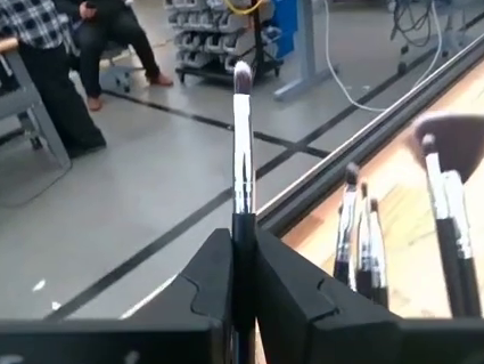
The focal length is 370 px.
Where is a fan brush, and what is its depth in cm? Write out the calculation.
Pixel: (454, 136)
Opposite edges: (441, 168), (462, 113)
Span in pixels = √((462 - 441)² + (168 - 113)²) = 59 px
Actual span ≈ 2.6 cm
Depth = focal length × actual span / span in pixels = 370 × 2.6 / 59 = 16.3 cm
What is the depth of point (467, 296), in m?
0.165
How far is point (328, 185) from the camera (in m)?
0.330
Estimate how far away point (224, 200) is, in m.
1.773
